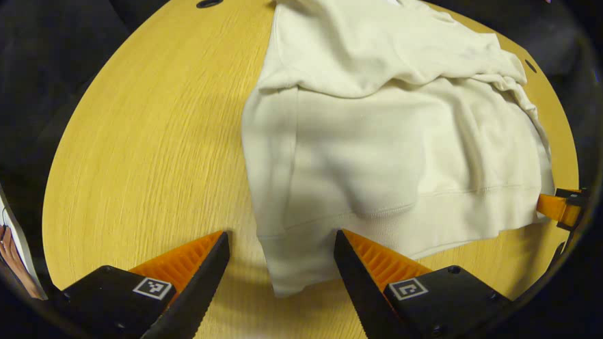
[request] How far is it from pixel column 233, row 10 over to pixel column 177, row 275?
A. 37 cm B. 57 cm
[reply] A.
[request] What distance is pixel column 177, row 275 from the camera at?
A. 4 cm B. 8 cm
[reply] B.
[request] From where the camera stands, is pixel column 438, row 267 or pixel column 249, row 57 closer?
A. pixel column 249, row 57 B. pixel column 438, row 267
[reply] B.
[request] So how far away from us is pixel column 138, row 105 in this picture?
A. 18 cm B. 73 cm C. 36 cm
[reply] A.
